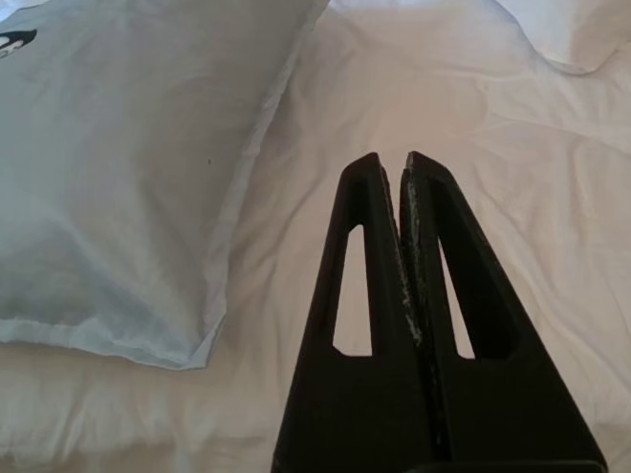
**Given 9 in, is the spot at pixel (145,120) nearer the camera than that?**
No.

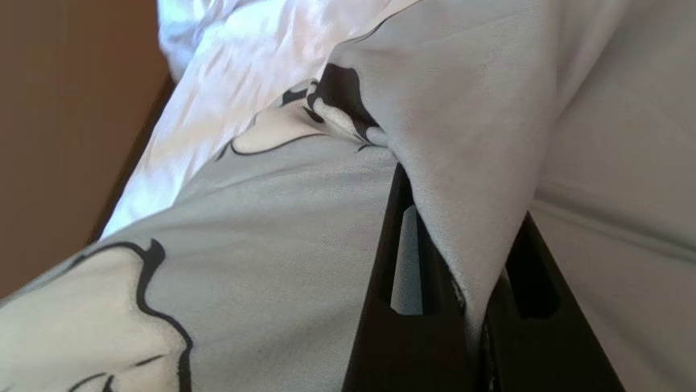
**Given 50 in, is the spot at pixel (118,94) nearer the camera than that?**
No.

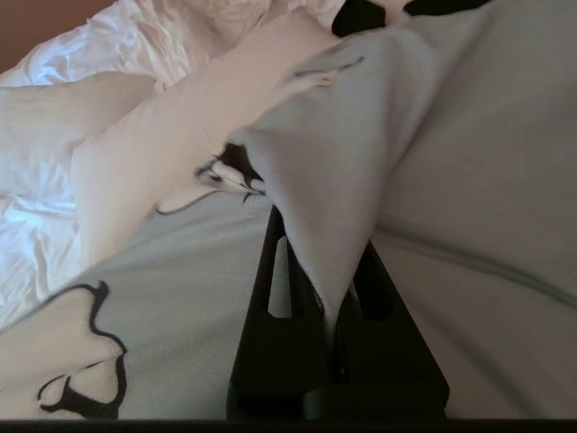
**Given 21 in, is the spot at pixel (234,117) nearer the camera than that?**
No.

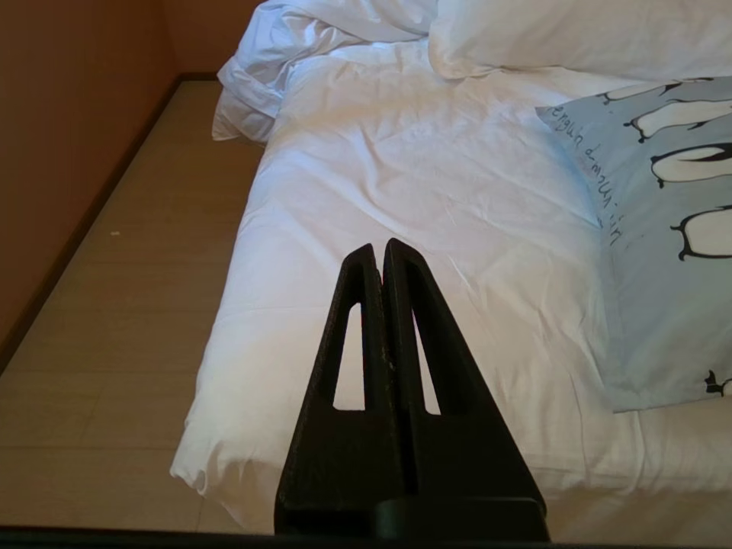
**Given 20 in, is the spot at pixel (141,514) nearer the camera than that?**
No.

